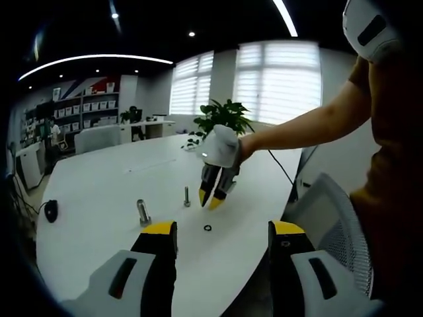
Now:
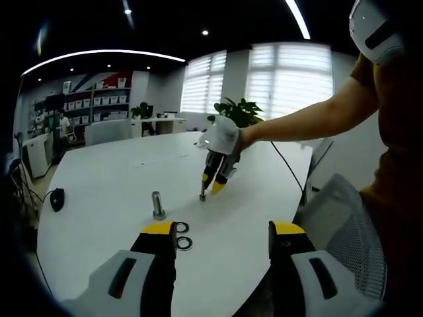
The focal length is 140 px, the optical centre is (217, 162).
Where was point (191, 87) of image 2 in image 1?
[179, 89]
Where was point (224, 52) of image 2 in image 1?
[211, 53]
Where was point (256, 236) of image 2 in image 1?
[242, 238]
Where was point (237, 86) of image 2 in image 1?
[225, 86]
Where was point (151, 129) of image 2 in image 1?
[140, 132]
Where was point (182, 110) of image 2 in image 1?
[170, 113]
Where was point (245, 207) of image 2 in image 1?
[231, 209]
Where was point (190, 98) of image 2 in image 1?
[179, 100]
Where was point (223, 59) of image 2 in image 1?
[210, 60]
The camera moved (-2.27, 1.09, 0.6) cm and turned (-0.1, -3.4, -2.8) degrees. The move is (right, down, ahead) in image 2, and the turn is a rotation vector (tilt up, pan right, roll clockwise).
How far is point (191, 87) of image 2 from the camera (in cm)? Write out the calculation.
Match in image 1: (179, 89)
Lens distortion: too large to triangulate
Estimated depth ≈ 353.9 cm
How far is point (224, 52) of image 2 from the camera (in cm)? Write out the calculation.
Match in image 1: (211, 53)
Lens distortion: too large to triangulate
Estimated depth ≈ 261.9 cm
